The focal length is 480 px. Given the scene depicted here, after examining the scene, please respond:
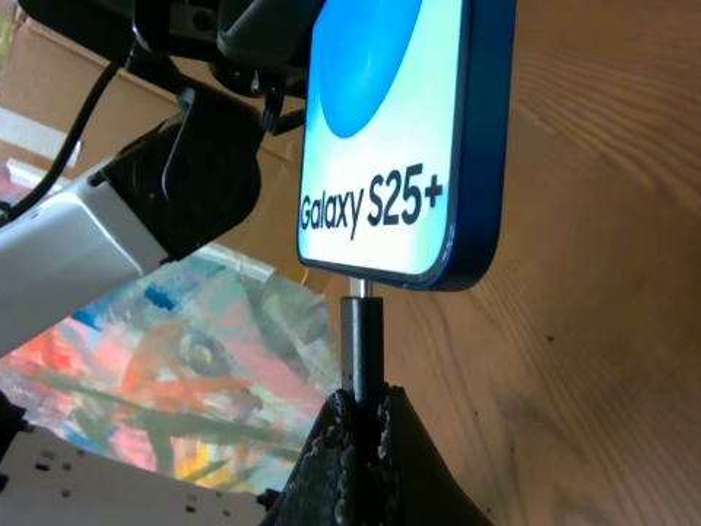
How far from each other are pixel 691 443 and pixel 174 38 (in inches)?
13.86

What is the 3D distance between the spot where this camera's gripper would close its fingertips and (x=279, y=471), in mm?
1199

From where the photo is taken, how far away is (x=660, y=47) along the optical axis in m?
0.430

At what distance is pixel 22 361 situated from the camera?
93.9 cm

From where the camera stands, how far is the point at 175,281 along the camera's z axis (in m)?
0.902

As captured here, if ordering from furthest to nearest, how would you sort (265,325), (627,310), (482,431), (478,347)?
(265,325) > (478,347) > (482,431) > (627,310)

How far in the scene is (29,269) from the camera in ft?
0.744

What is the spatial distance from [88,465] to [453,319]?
14.83 inches

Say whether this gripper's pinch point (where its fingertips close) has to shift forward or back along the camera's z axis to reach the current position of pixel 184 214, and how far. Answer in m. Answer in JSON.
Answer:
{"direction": "forward", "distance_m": 0.138}

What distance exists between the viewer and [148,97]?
73.9 centimetres

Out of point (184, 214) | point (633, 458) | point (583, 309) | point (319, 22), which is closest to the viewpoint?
point (319, 22)

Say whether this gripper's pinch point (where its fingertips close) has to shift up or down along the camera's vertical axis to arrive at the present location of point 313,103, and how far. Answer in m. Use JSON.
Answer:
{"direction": "up", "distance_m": 0.076}

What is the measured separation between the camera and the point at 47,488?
0.306 meters

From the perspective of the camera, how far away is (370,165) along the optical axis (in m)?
0.094

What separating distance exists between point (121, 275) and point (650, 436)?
33.9 centimetres

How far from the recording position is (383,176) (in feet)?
0.291

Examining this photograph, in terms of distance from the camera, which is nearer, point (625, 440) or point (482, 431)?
point (625, 440)

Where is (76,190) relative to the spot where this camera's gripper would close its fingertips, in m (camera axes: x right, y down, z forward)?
(-0.128, -0.068, 0.125)

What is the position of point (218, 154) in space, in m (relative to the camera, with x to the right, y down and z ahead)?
(-0.064, -0.053, 0.229)

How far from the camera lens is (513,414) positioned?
1.366ft

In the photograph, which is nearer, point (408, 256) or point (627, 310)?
point (408, 256)

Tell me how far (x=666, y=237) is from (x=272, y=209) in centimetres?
63.1

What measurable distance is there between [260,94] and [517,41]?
0.573 metres

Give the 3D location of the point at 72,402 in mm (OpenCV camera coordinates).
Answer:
(-586, 294, 995)

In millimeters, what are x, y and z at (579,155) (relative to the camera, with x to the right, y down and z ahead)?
(227, -107, 468)

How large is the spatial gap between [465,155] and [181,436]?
1.160 m

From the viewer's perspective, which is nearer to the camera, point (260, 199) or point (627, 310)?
point (627, 310)
